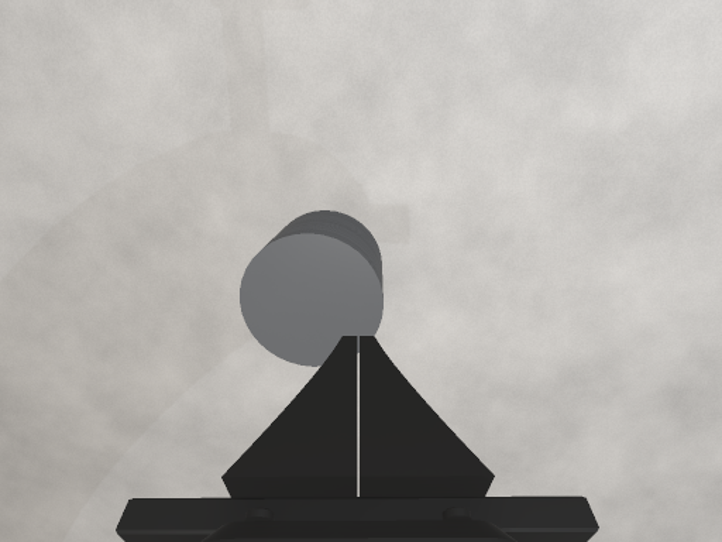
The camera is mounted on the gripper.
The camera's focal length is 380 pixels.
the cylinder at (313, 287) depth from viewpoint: 0.140 metres.
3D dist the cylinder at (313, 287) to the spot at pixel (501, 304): 0.101 metres.
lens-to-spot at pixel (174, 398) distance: 0.217 metres.
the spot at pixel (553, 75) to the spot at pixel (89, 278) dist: 0.237 metres.
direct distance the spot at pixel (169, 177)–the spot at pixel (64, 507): 0.236 metres.
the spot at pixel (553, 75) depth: 0.156 metres.
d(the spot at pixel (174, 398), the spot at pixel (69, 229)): 0.104 metres.
